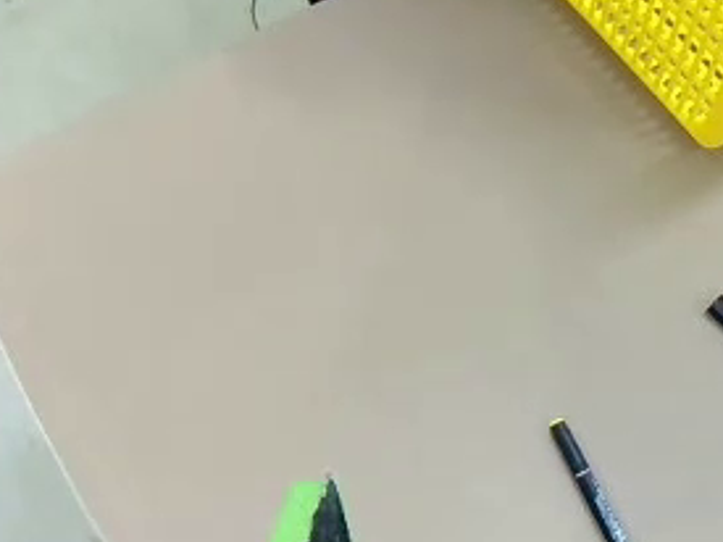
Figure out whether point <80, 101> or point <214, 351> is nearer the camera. point <214, 351>
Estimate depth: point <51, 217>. about 0.588 meters
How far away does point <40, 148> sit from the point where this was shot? about 0.608 meters
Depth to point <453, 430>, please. about 0.536 meters
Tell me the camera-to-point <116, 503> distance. about 0.515 meters
